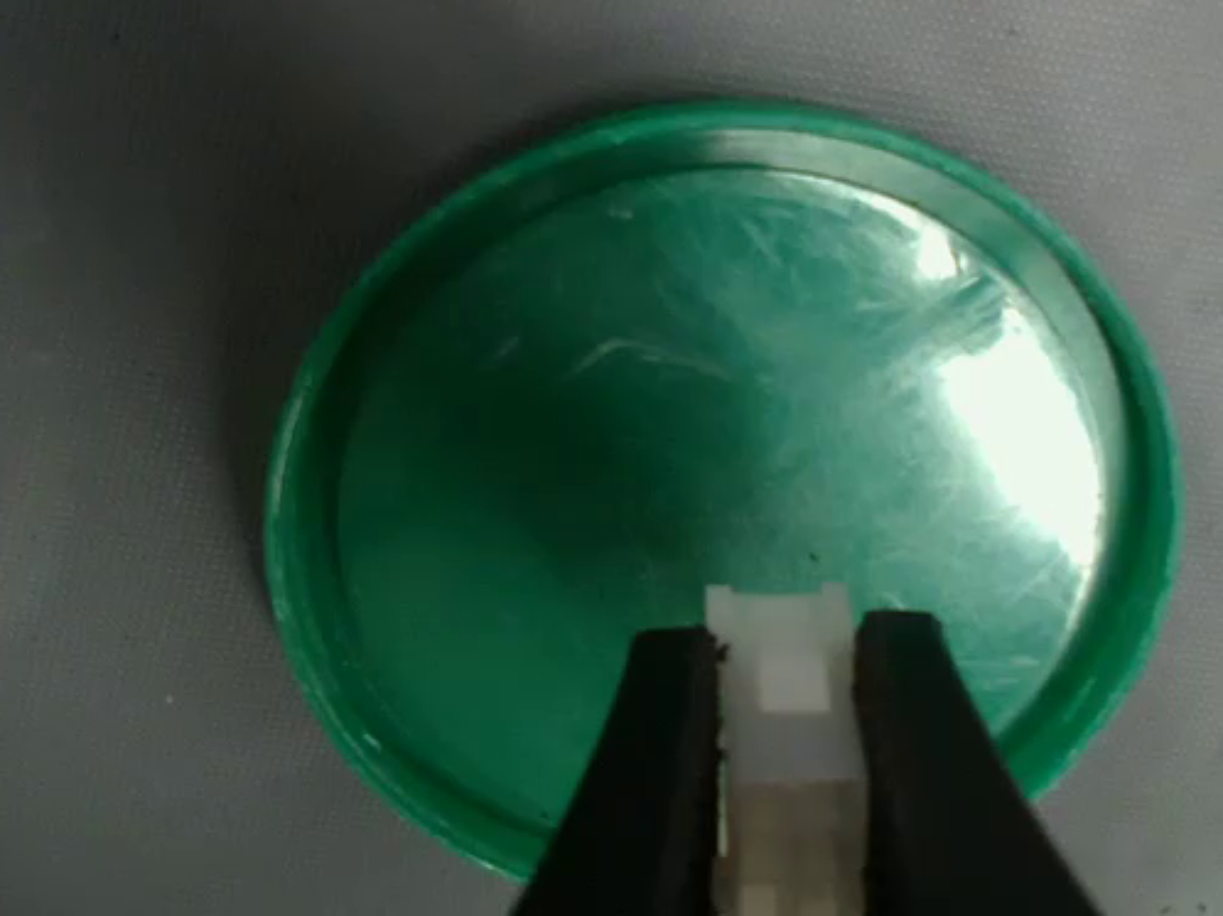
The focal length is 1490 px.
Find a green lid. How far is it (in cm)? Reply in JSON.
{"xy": [760, 349], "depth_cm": 14.0}
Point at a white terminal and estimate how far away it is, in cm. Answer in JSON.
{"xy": [794, 787], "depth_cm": 10.4}
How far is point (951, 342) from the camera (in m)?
0.141
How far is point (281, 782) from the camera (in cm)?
15.5
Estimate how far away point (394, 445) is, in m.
0.141
